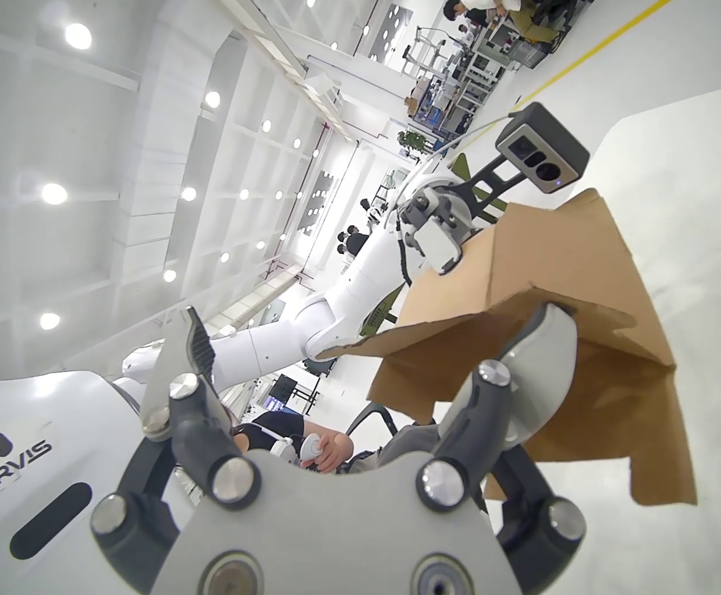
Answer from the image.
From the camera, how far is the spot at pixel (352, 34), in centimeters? Approx. 511.9 cm.
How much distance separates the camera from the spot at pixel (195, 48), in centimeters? Approx. 344.4 cm.
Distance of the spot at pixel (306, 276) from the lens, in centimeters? Approx. 693.6 cm.
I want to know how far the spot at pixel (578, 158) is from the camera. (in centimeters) Approx. 20.0 cm.
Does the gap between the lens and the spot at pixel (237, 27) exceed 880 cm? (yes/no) No.
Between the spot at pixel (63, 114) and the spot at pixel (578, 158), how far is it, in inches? Approx. 188.0 in.
